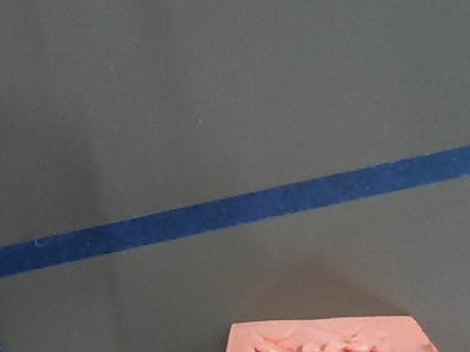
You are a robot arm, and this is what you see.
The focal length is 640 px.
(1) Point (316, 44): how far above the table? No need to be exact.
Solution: It's 0 cm up.
